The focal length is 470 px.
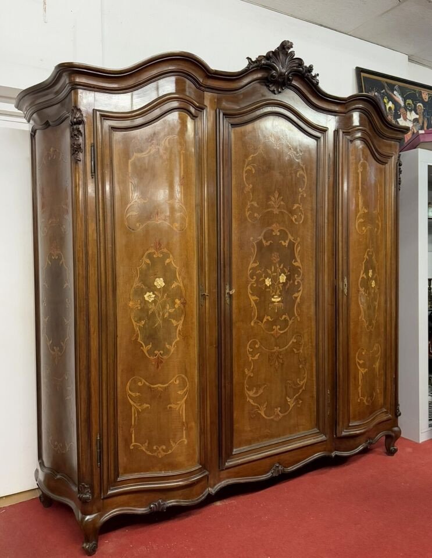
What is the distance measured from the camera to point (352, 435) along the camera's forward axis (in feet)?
8.38

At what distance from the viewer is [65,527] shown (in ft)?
6.89

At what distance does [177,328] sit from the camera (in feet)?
6.66

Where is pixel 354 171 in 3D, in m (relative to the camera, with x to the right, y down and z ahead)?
(0.73, -0.57, 2.50)

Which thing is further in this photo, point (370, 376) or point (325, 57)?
point (325, 57)

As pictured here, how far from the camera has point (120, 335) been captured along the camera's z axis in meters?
1.97

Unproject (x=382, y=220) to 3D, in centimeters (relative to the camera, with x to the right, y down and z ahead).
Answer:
(94, -33, 267)

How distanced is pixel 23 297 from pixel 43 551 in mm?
1155

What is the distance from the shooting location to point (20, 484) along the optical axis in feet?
7.90

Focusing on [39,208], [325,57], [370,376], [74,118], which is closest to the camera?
[74,118]

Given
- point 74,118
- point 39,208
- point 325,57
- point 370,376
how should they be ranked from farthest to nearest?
point 325,57, point 370,376, point 39,208, point 74,118

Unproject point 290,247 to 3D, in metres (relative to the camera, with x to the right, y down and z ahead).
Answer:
(0.37, -0.15, 2.34)

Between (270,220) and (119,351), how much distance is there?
3.06 feet

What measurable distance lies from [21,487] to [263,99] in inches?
88.9

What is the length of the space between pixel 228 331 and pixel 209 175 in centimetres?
71

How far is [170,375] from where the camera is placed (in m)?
2.03

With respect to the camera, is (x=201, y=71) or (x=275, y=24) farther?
(x=275, y=24)

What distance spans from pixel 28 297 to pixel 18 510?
1026mm

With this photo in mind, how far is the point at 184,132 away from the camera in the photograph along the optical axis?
6.59 feet

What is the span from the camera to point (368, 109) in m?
2.53

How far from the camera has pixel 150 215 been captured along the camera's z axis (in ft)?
6.49

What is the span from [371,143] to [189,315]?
1.41 m

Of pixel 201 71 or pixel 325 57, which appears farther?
pixel 325 57
